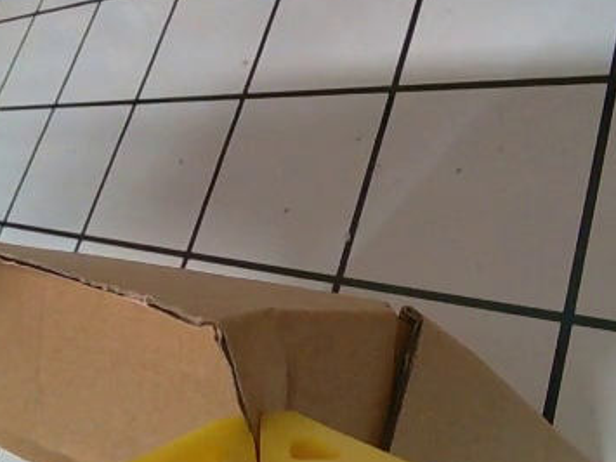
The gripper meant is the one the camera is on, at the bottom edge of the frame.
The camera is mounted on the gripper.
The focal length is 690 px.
**Question:** How far should the hand move laterally to line up with the box at x=89, y=362?
**Answer:** Left: 39 millimetres

**Question:** How much approach distance remains between the fingertips and the box at x=89, y=362?
**Answer:** ~61 millimetres

